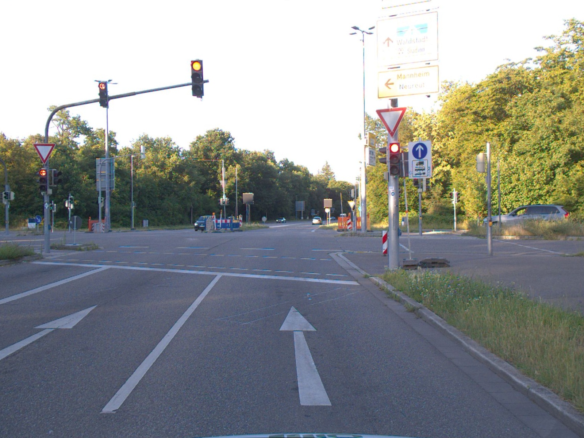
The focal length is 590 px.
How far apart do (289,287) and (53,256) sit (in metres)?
12.0

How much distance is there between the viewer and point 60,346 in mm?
6637

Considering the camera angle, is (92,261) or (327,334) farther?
(92,261)

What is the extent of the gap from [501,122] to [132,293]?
178ft

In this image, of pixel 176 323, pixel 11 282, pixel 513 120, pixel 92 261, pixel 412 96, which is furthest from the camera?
pixel 513 120

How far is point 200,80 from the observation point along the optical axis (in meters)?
19.5

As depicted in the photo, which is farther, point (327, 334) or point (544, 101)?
point (544, 101)

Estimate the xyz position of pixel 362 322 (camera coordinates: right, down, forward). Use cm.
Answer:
(100, 139, 830)

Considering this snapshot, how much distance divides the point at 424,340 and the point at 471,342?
61 centimetres

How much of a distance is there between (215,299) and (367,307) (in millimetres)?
2744

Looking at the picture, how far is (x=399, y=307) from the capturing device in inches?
380

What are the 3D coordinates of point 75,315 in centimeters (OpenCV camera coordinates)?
(-319, 136, 866)

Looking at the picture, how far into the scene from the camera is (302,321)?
27.3 feet

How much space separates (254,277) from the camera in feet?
45.1

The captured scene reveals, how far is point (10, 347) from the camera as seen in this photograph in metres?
6.49

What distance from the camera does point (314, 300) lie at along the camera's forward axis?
10356 mm

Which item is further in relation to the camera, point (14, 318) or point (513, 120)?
point (513, 120)

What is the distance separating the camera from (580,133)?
1939 inches

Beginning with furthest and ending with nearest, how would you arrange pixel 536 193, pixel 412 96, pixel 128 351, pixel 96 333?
pixel 536 193 → pixel 412 96 → pixel 96 333 → pixel 128 351

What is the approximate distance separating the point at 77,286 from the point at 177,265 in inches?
184

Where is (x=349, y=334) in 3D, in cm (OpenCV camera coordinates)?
(72, 139, 743)

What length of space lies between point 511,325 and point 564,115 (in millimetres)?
56219

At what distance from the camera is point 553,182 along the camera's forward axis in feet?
162
